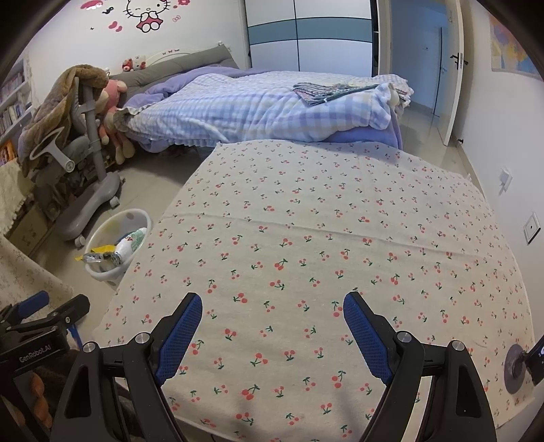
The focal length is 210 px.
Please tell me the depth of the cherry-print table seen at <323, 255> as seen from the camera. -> 26.8 centimeters
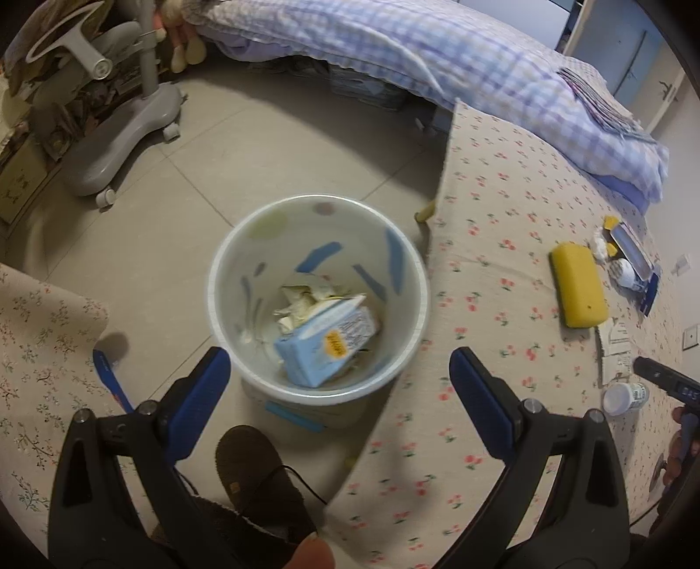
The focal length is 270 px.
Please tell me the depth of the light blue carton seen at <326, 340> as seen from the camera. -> 25.1 centimeters
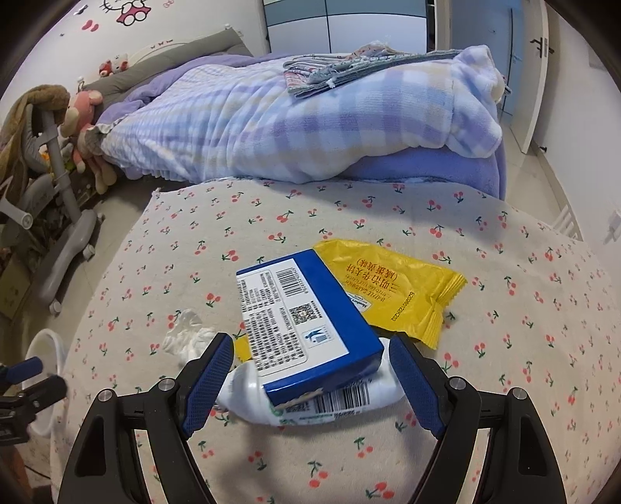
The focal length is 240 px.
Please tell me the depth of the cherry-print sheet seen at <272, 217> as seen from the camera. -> 23.7 centimeters
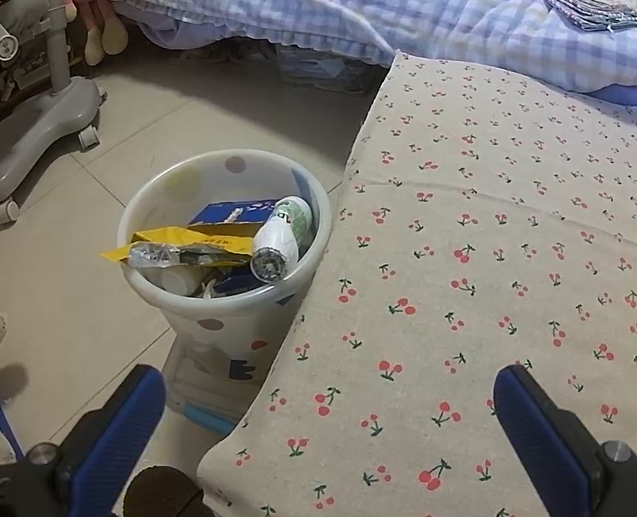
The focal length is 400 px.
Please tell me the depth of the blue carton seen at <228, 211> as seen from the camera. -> 38.1 centimeters
